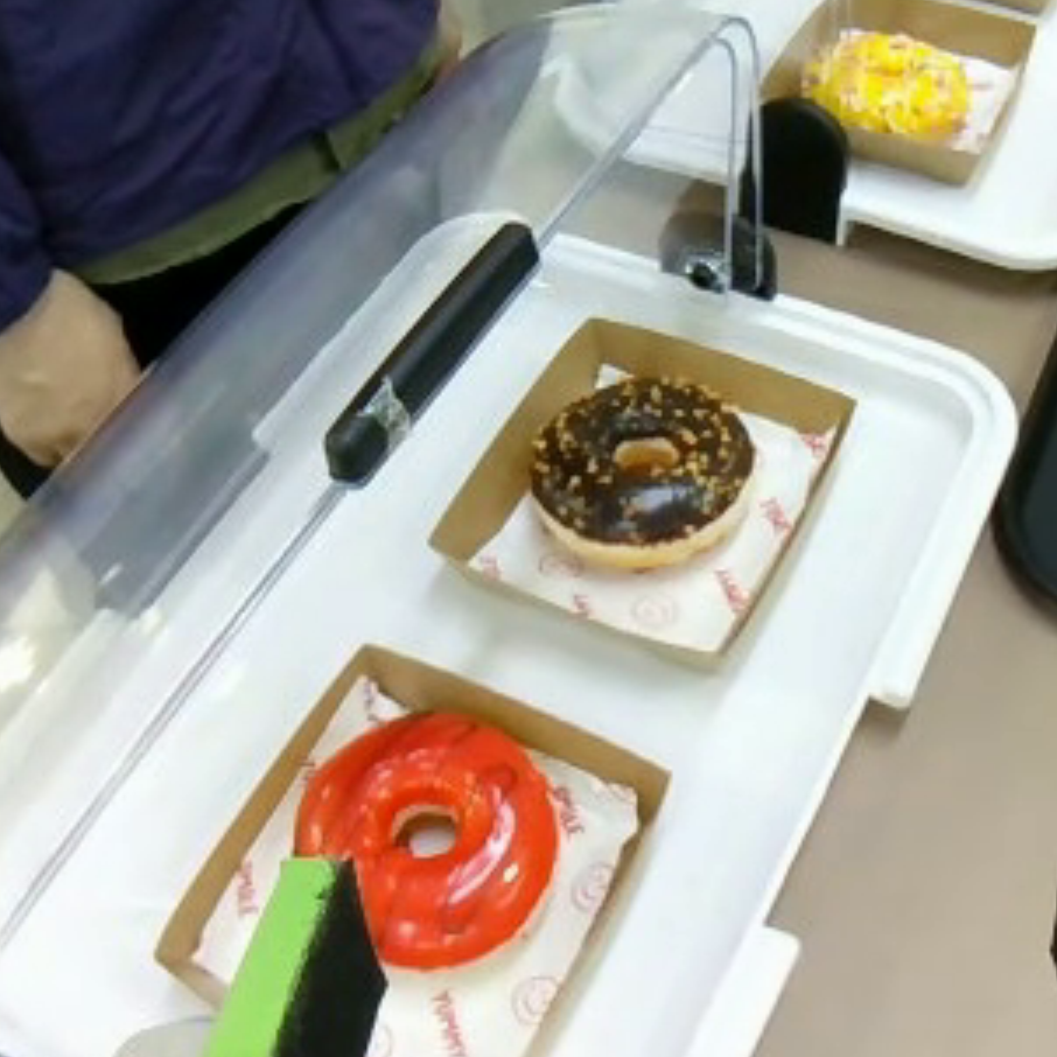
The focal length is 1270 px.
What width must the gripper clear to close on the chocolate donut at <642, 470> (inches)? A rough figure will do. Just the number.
3
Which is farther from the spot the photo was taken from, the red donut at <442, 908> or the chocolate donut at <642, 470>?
chocolate donut
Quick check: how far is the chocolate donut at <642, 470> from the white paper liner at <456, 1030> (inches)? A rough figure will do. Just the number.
9
